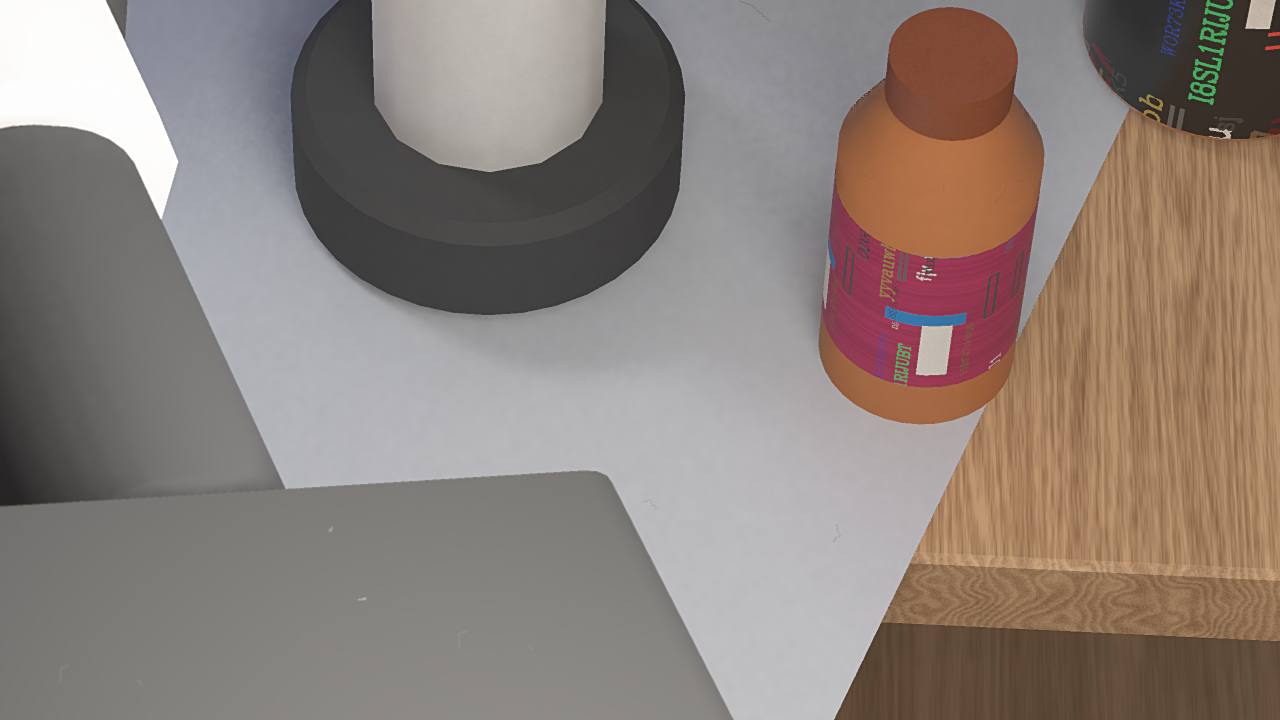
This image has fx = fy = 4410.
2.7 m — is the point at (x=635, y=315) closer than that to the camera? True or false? True.
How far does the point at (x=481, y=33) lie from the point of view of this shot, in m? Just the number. 1.049
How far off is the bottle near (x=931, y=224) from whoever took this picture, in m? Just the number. 1.028
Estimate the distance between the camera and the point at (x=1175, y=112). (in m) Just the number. 1.139
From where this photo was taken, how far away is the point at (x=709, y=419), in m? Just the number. 1.087
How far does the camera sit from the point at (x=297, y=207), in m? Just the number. 1.125
